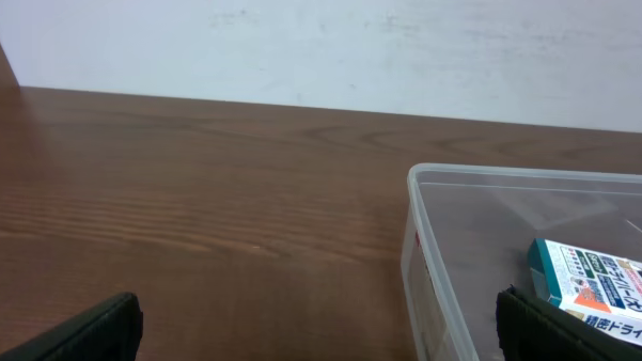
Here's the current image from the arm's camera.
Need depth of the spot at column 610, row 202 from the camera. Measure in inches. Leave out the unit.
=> 11
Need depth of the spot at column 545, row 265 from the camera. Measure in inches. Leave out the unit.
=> 10
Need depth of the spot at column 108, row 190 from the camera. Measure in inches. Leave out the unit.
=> 15
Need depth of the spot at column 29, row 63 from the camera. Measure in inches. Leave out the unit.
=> 24
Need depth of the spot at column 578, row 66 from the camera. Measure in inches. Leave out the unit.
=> 21
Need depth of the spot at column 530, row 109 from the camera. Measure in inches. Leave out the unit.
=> 23
